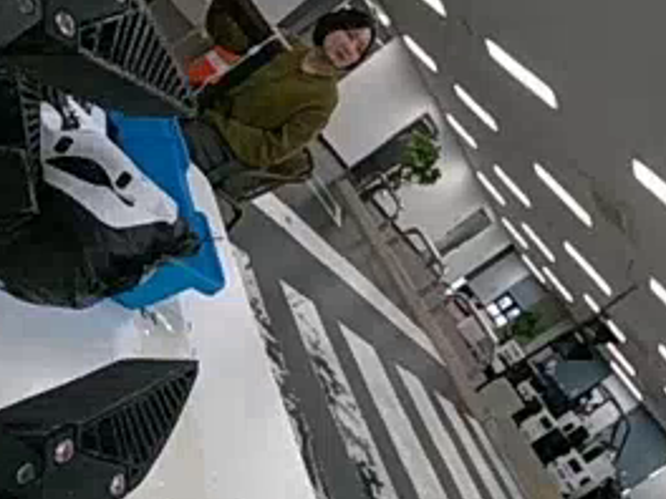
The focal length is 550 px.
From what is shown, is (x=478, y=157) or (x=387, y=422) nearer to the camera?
(x=387, y=422)

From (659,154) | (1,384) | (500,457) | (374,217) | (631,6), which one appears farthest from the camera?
(374,217)

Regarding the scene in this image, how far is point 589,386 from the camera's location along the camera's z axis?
7.661m

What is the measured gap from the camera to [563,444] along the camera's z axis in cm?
724.9

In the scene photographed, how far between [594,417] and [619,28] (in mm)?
6121

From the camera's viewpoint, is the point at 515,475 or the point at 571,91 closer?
the point at 571,91

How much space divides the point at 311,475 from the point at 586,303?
5886mm

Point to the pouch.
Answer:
(49, 255)

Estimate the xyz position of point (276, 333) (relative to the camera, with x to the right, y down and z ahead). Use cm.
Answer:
(-28.8, 44.1, 291.6)

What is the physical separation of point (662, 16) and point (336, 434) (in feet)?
9.473

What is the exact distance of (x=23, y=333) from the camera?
1.236 feet

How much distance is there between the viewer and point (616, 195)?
5.067m

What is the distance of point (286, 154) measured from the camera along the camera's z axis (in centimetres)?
202.2

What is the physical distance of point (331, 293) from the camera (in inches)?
174.84

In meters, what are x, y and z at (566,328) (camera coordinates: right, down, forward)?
(3.087, 1.055, 7.005)

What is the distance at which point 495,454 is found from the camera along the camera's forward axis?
604.4 cm

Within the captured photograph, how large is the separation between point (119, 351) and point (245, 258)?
9.286ft

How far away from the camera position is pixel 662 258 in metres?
5.100
